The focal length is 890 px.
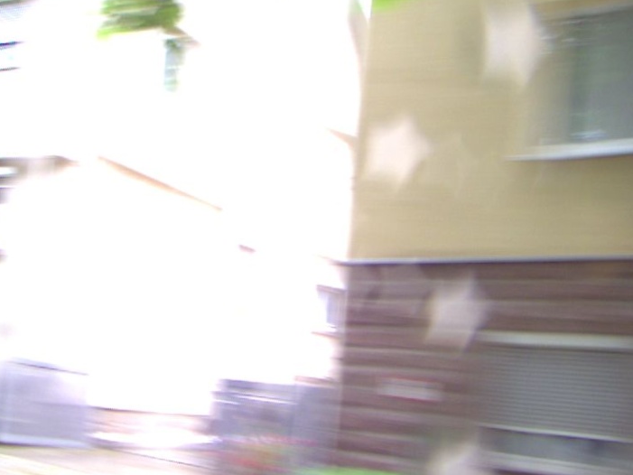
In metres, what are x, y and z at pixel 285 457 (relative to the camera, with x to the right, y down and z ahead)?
(-0.27, 1.91, 7.94)

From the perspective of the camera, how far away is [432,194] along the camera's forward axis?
29.1 feet

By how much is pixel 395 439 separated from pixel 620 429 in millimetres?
1969

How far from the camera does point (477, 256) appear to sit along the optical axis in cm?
848

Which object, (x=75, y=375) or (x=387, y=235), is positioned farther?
(x=75, y=375)

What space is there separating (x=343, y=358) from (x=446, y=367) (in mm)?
1068

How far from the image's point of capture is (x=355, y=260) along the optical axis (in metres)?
9.12

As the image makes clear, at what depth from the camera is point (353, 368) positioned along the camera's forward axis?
8.90 meters

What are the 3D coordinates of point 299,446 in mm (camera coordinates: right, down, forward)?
(-171, 2024, 8858)

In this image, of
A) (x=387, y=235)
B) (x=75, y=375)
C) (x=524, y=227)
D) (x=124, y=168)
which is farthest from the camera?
(x=124, y=168)

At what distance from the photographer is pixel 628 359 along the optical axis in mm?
7829

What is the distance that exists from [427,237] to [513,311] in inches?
42.2

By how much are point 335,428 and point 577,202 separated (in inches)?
117

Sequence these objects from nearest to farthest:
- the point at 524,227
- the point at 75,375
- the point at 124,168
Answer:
the point at 524,227 < the point at 75,375 < the point at 124,168

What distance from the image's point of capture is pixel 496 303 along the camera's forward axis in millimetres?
8312

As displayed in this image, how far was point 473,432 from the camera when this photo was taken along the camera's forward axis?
813 centimetres

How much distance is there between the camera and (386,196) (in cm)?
907

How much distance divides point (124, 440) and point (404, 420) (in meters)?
6.63

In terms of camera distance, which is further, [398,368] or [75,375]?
[75,375]

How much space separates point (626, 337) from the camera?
777 cm

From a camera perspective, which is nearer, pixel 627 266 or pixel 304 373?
pixel 627 266

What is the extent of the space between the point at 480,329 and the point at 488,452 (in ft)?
3.59

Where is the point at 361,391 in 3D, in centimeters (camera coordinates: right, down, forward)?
(44, 146, 881)
